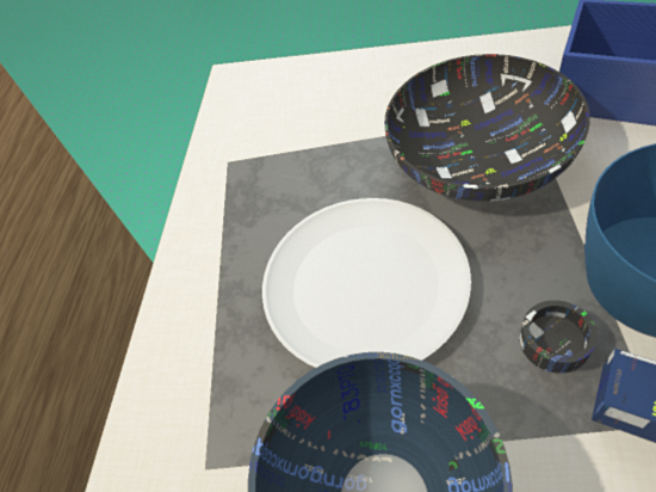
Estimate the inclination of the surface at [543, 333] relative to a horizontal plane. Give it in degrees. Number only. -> 0
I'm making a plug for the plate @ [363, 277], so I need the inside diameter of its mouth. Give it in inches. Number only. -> 6.7
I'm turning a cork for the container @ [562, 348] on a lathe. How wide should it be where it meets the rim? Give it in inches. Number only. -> 1.6
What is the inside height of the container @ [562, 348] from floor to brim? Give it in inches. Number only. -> 0.6
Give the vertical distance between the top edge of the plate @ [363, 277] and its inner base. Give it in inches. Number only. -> 0.4
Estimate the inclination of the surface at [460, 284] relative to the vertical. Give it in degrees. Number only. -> 60
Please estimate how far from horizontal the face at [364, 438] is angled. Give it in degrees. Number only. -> 39
